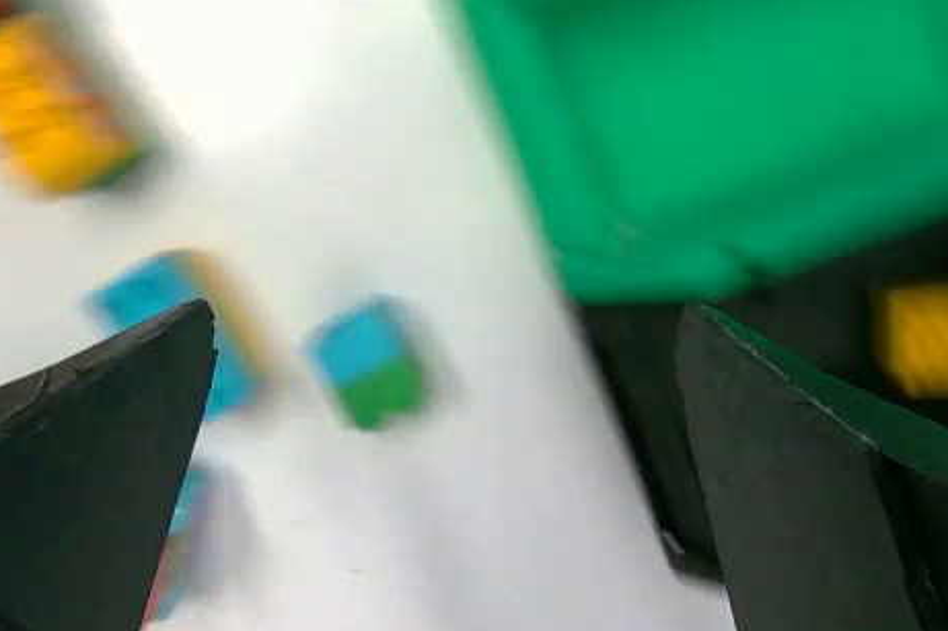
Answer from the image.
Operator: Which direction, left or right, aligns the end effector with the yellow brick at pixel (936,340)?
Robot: right
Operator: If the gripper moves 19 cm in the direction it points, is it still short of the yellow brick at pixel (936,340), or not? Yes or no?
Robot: no
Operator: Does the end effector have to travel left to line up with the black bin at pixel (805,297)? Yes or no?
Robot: no
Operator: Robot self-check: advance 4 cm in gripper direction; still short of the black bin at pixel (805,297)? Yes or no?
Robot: yes
